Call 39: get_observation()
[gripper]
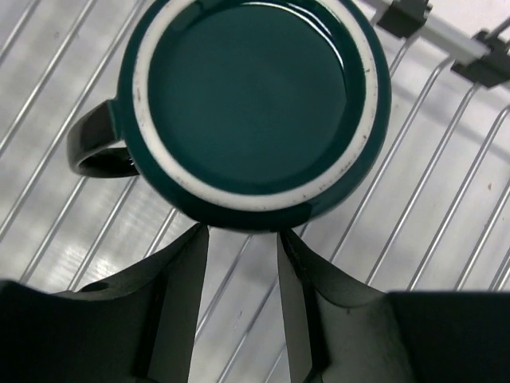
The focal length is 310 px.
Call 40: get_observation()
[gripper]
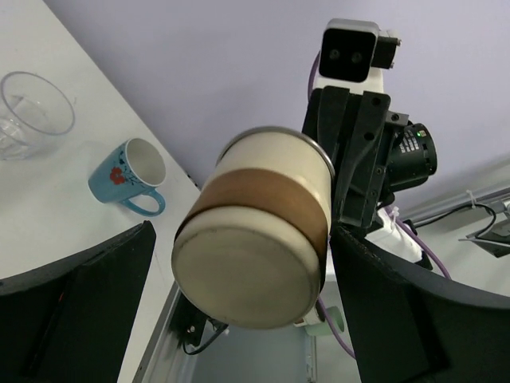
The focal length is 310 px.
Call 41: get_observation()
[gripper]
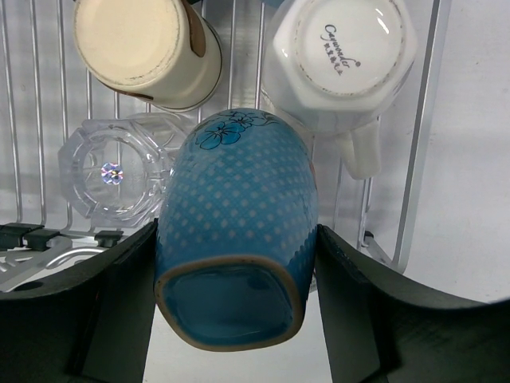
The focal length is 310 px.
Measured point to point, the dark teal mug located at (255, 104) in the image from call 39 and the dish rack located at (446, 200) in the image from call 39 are 197 millimeters apart.
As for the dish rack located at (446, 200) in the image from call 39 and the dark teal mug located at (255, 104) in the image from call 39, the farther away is the dish rack.
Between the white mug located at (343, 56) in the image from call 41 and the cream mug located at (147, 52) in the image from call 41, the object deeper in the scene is the cream mug.
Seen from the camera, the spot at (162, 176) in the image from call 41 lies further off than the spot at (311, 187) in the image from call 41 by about 43 millimeters.
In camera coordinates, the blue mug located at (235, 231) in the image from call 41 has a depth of 105 millimeters.
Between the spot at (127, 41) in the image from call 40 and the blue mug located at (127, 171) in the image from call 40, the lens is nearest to the blue mug located at (127, 171) in the image from call 40.
